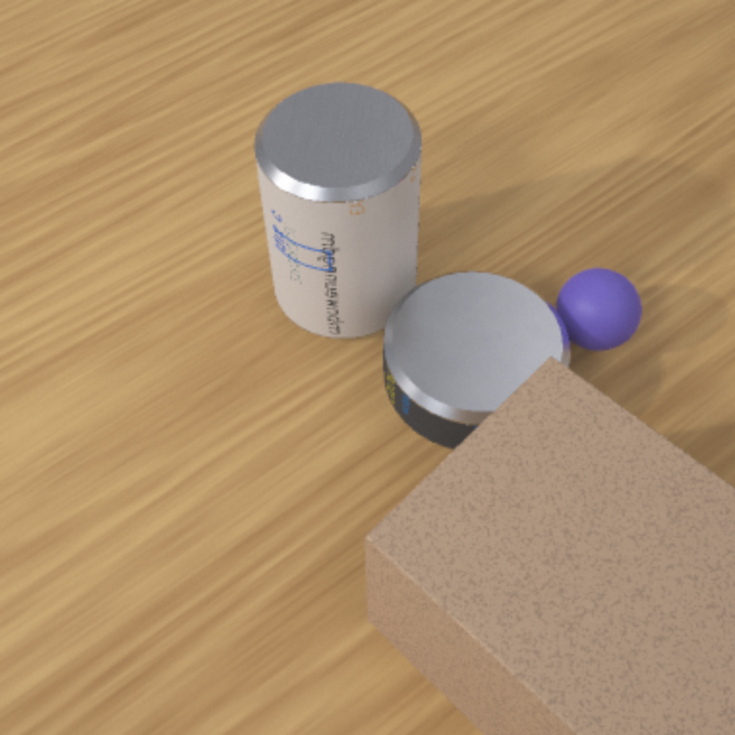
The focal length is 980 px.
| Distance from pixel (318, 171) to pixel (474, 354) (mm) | 111 |
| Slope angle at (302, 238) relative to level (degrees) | 90 |
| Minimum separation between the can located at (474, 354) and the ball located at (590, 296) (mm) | 4 |
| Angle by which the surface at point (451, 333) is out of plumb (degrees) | 90 |
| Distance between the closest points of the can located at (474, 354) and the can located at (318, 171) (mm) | 5 |
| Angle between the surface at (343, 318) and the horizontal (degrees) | 90 |
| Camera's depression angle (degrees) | 57 |
